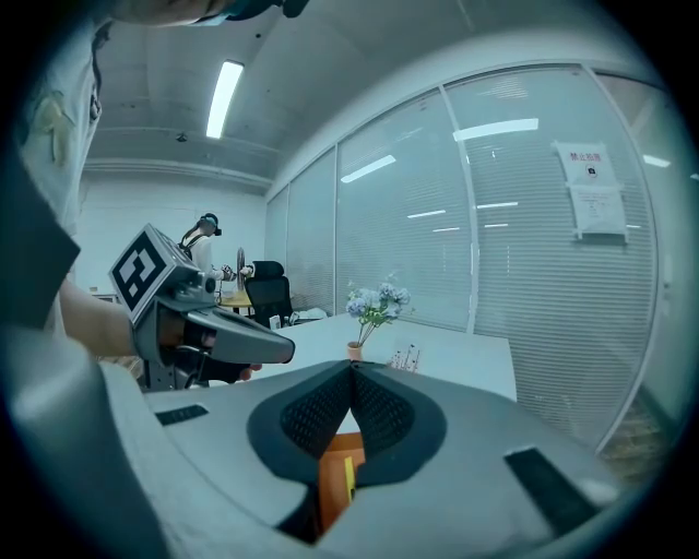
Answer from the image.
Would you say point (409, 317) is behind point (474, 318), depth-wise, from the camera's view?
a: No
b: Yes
b: Yes
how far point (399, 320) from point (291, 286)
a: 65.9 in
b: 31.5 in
a: 65.9 in
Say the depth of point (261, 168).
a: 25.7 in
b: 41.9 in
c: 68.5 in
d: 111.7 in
d: 111.7 in
